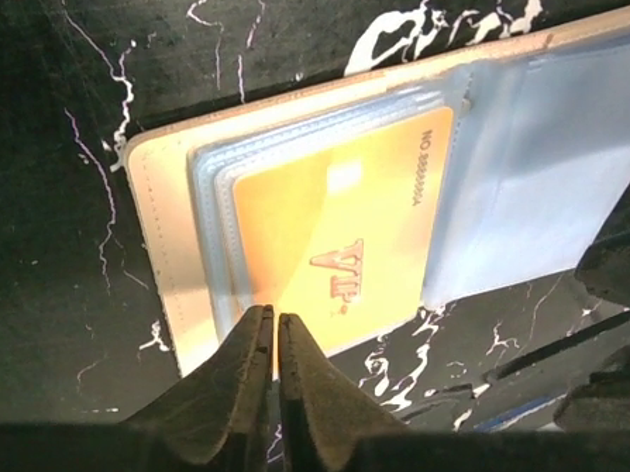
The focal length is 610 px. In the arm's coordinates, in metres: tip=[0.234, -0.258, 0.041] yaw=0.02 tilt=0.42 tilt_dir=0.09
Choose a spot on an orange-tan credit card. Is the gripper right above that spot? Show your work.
Orange-tan credit card: at (336, 209)
Spot straight below the gripper: (249, 278)
Error right in the image: about 0.023 m
Error up in the image: about 0.017 m
Image right, in the arm's axes = (cos(yaw), sin(yaw)) = (cos(0.02), sin(0.02)) = (1.000, 0.020)
Image up, in the arm's axes = (-sin(yaw), cos(yaw)) = (-0.020, 1.000)
Move = error right * image right + error up * image up = 0.023 * (1.000, 0.020) + 0.017 * (-0.020, 1.000) = (0.023, 0.017) m
New position = tip + move = (0.234, -0.258) + (0.023, 0.017) = (0.257, -0.241) m
Distance to move = sqrt(0.023^2 + 0.017^2) = 0.029 m
Lined up (within 0.02 m)? 0.029 >= 0.02, so no
